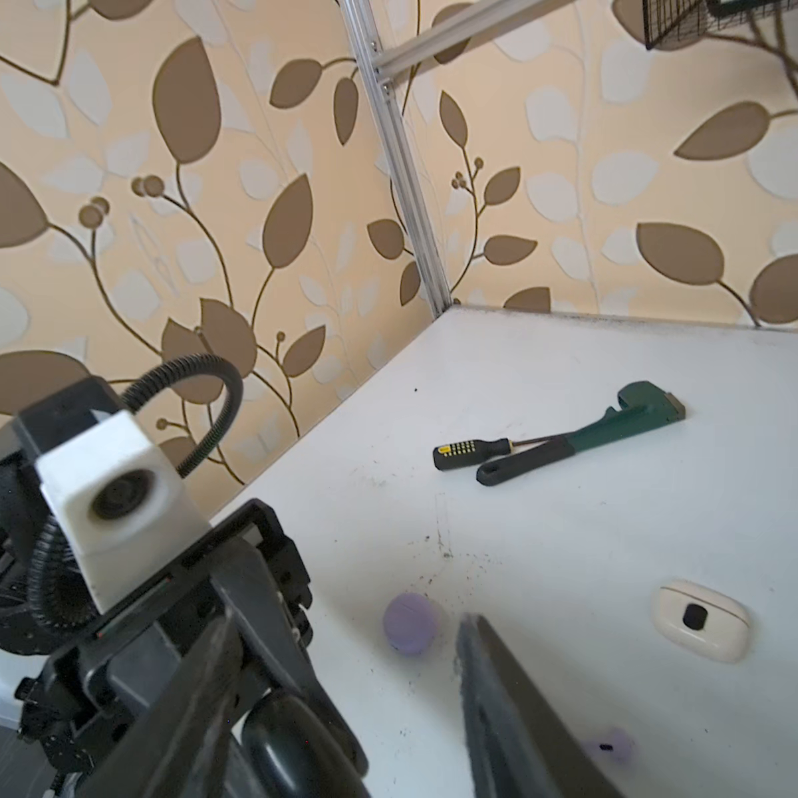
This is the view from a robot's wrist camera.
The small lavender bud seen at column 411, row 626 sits 14 inches from the gripper's fingertips.
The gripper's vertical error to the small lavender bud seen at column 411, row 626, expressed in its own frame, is 11 inches down.
